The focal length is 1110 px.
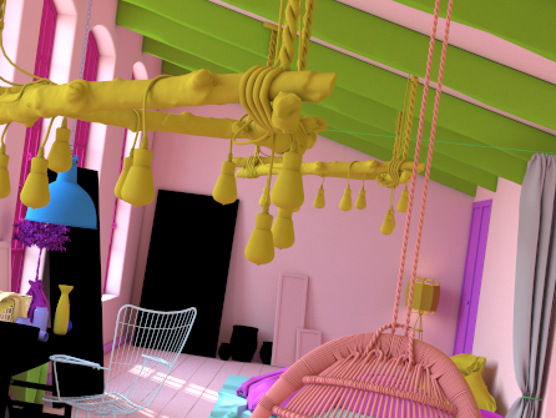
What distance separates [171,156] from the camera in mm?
15558

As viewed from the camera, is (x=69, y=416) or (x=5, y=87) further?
(x=69, y=416)

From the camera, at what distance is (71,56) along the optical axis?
1018cm

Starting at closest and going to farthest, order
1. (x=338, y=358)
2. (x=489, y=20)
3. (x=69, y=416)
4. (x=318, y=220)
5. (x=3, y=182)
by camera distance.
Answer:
(x=338, y=358)
(x=3, y=182)
(x=489, y=20)
(x=69, y=416)
(x=318, y=220)

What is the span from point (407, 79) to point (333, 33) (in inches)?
83.9

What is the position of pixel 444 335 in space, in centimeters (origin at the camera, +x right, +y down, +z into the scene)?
(225, 172, 1538)

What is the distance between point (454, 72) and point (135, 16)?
16.7 ft

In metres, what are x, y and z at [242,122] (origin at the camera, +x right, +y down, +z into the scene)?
(-0.12, -0.29, 3.73)

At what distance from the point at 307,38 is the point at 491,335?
8.47 meters

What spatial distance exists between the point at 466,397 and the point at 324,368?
427 mm

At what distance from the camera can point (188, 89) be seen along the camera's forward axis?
128 inches

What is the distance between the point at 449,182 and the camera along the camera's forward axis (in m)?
15.3

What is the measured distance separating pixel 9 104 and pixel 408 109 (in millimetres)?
5421

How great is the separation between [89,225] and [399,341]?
4782mm

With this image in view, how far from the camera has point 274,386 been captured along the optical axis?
3.28 metres

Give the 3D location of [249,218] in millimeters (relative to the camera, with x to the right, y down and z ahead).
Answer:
(-400, 140, 15502)

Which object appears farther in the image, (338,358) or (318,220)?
(318,220)

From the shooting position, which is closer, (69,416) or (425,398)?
(425,398)

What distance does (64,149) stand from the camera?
13.9 feet

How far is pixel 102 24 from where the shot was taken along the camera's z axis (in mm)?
11301

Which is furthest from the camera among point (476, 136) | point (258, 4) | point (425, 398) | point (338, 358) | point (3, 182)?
point (476, 136)

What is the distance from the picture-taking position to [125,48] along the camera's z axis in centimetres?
1265

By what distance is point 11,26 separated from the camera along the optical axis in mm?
8396
